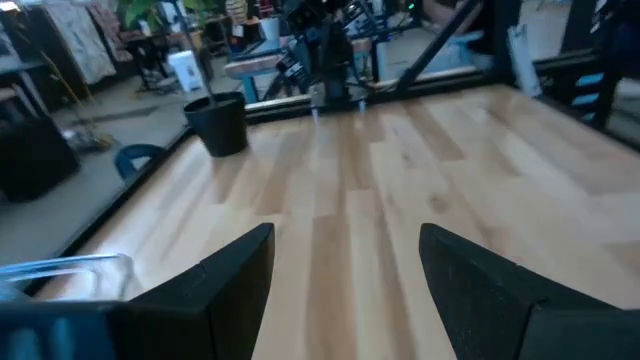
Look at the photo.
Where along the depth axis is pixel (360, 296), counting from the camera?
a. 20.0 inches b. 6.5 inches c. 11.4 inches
c
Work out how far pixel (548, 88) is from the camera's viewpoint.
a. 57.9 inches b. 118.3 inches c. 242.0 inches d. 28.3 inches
d
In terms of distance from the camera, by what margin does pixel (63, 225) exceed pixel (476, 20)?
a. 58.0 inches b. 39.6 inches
a
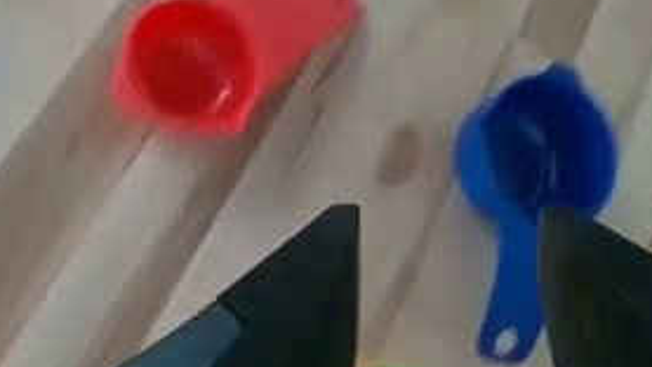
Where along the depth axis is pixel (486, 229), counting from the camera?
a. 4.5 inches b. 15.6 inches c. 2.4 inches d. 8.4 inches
b
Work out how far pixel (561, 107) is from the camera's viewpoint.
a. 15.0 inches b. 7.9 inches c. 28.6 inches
a
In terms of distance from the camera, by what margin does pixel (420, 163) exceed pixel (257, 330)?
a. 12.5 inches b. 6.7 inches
a
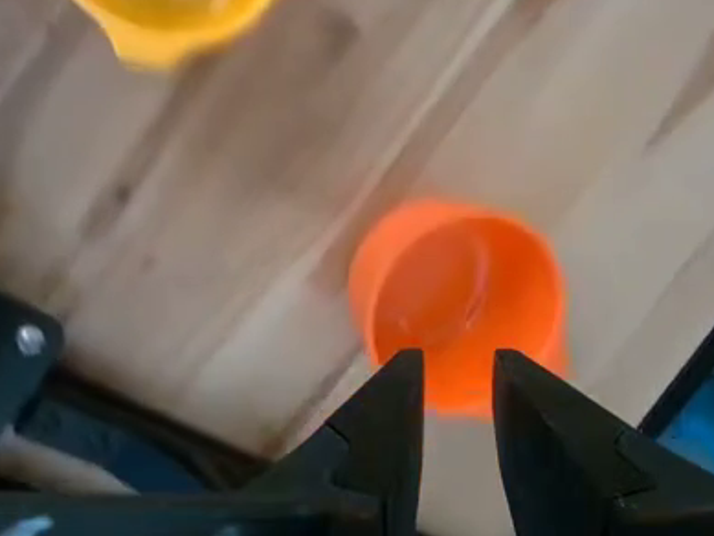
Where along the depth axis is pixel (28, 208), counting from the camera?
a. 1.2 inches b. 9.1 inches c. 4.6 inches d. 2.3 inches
b
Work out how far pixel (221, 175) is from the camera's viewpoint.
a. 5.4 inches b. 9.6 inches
b
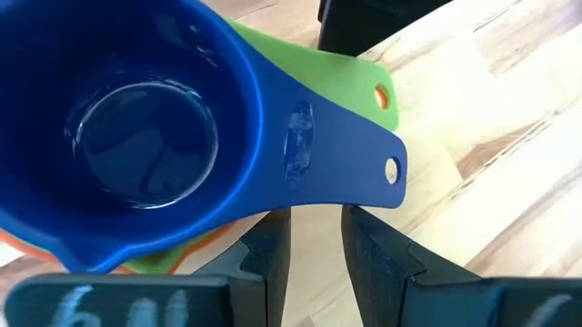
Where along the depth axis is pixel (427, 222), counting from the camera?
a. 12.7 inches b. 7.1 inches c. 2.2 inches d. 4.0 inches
b
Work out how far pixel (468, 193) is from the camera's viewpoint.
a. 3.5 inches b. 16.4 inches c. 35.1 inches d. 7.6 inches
d
